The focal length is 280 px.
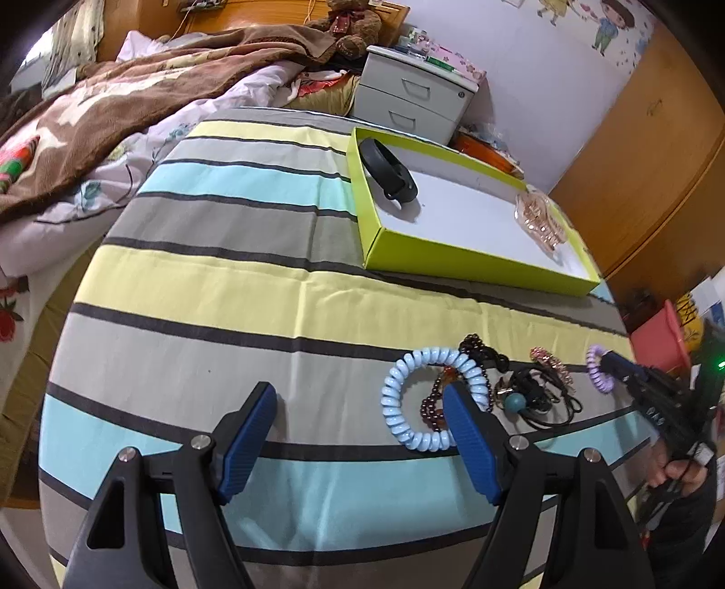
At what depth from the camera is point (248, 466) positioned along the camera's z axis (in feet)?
0.255

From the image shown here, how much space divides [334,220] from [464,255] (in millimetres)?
91

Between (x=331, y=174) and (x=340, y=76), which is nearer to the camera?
(x=331, y=174)

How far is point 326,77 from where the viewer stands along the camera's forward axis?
710 millimetres

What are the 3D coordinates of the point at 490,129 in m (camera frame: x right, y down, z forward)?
(0.627, -0.864, 1.006)

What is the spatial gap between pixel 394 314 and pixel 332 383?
0.056m

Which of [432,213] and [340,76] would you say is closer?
[432,213]

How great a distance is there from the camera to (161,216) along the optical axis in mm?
150

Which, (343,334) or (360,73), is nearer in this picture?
(343,334)

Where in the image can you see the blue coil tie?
[431,399]

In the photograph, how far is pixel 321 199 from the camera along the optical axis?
197 mm

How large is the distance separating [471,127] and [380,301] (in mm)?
1346

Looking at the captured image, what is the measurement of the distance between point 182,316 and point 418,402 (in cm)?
13.1

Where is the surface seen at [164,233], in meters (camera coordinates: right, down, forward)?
(-0.127, -0.051, 0.145)

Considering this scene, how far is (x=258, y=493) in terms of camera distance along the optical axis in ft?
0.312

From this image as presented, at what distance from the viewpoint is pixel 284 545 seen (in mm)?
85

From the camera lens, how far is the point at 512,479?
0.059 m

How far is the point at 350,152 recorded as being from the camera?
0.715 feet
